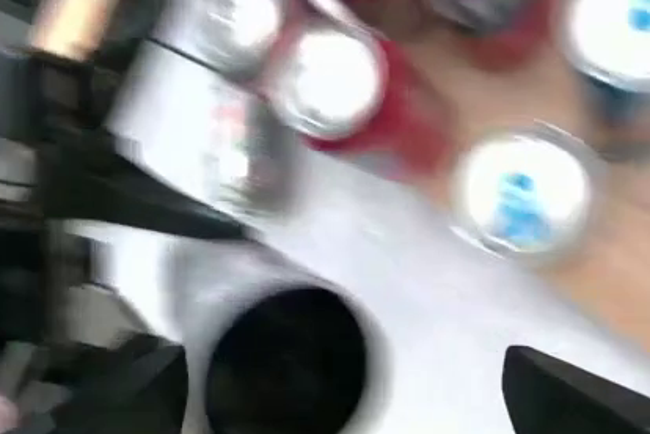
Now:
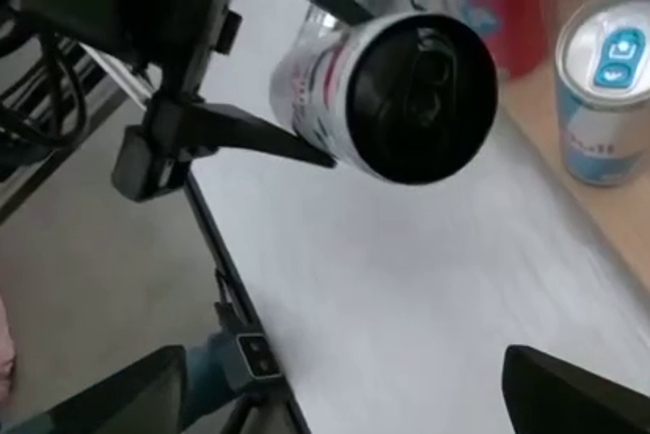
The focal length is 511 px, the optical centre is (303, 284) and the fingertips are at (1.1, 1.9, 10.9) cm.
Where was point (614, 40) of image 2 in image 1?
[506, 187]
